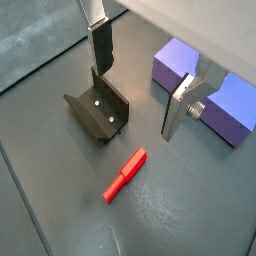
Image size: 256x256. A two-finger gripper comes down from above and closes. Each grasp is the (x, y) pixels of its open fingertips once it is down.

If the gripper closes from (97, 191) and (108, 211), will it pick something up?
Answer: No

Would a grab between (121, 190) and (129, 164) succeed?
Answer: No

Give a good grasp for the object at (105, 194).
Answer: [[118, 166], [133, 187]]

